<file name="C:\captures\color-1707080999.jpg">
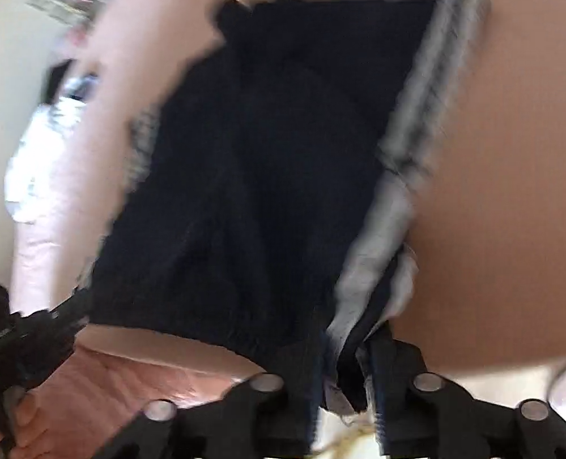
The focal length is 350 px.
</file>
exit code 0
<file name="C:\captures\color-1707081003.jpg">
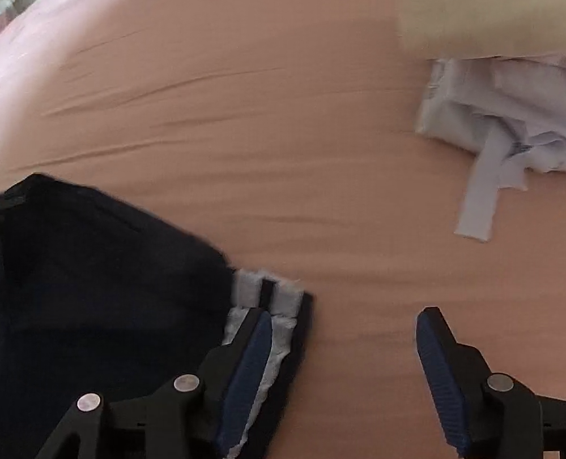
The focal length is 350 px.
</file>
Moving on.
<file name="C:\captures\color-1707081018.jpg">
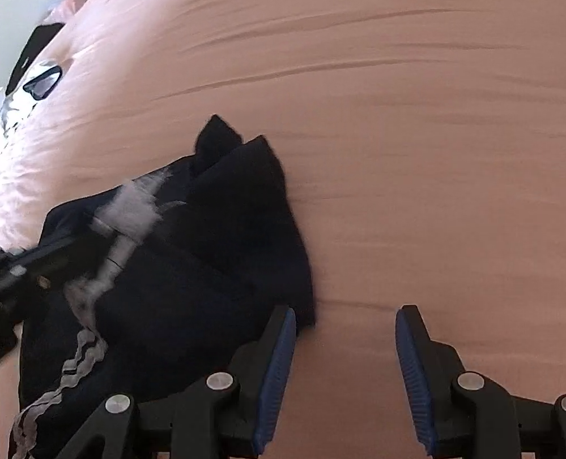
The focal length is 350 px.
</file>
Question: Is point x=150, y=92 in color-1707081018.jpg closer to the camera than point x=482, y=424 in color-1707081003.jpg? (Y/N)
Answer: N

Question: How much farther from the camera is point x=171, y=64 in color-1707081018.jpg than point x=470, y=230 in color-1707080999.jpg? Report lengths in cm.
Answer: 19 cm

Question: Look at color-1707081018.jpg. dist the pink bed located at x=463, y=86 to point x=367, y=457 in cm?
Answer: 20 cm

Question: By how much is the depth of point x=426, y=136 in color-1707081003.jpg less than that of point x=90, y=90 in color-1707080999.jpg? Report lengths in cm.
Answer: 38 cm

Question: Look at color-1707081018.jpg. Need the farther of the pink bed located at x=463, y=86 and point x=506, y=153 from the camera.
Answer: the pink bed located at x=463, y=86

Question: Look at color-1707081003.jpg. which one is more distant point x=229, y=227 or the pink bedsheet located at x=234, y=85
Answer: the pink bedsheet located at x=234, y=85

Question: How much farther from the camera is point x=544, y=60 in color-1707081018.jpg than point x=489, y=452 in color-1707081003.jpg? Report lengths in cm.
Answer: 10 cm

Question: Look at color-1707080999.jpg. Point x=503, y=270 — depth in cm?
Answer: 11 cm

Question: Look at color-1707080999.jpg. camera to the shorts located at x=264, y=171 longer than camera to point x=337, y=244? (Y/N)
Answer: Y

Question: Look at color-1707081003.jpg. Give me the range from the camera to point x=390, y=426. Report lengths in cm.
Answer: 12 cm

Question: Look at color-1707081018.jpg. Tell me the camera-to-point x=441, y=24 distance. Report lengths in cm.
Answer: 20 cm

